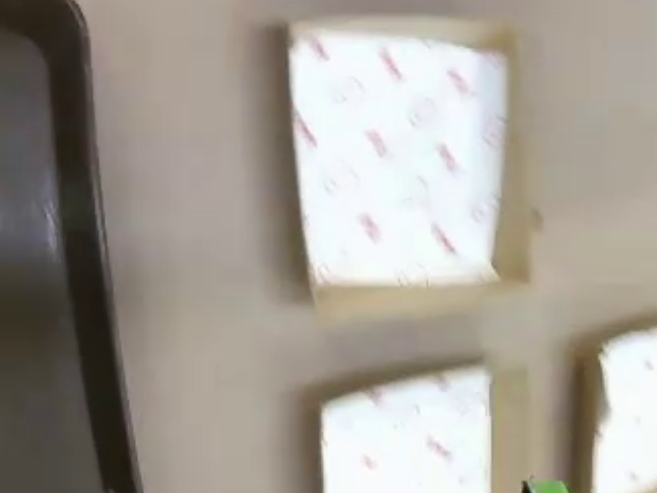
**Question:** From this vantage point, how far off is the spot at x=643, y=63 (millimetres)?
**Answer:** 467 millimetres

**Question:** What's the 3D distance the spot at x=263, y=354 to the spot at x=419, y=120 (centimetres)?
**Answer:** 15.3 centimetres

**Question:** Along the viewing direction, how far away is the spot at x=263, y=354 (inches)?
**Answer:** 14.9 inches

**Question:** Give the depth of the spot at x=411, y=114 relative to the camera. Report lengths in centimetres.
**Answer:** 39.6 centimetres

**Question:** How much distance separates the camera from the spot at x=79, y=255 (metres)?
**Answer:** 0.328 metres

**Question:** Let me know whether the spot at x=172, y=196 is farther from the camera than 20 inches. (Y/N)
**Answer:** N

